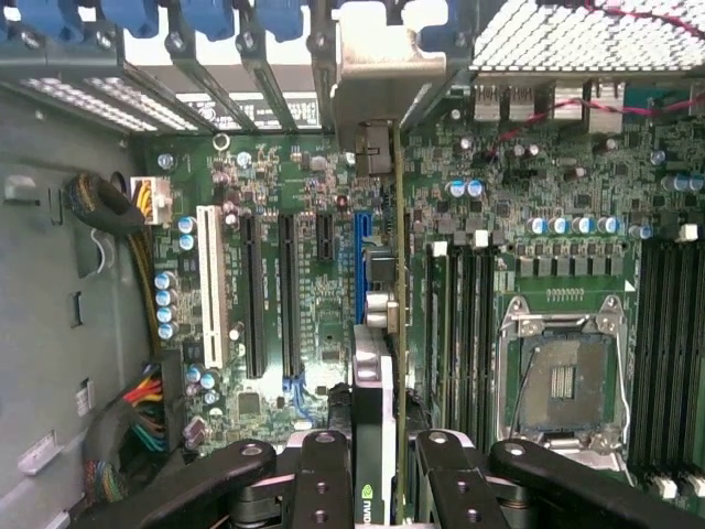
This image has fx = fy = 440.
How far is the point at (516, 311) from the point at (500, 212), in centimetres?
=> Estimated: 5.7 centimetres.
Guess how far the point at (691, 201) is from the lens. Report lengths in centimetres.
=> The camera is 24.2 centimetres from the point at (691, 201).
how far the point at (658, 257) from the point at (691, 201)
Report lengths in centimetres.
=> Looks like 3.7 centimetres.
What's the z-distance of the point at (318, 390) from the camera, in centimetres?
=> Estimated at 24.8 centimetres.
